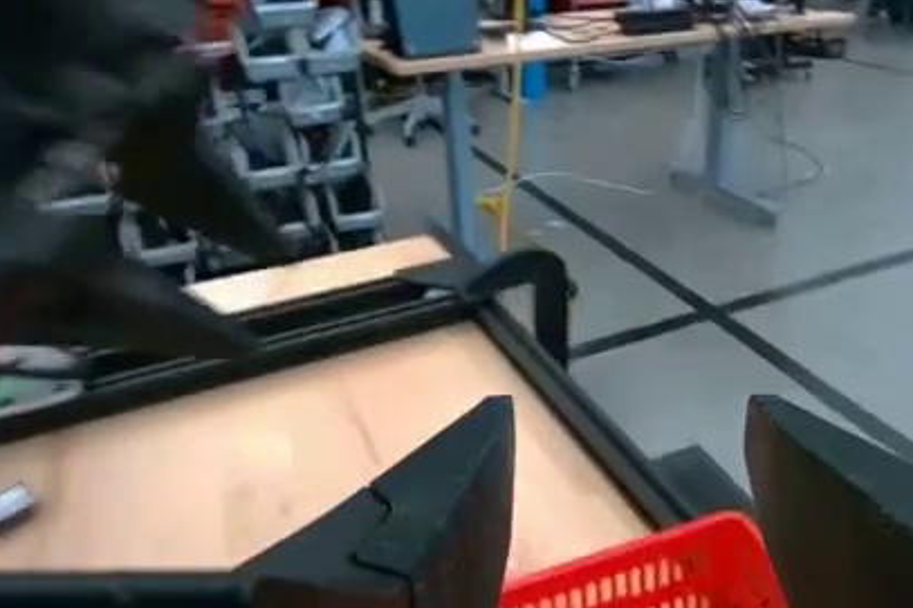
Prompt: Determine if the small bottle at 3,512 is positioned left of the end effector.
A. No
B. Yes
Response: B

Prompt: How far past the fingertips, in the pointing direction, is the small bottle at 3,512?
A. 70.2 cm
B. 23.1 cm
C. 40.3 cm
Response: B

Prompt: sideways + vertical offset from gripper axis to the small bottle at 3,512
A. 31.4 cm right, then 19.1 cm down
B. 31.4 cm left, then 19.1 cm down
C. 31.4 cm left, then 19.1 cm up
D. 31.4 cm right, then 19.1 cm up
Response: B

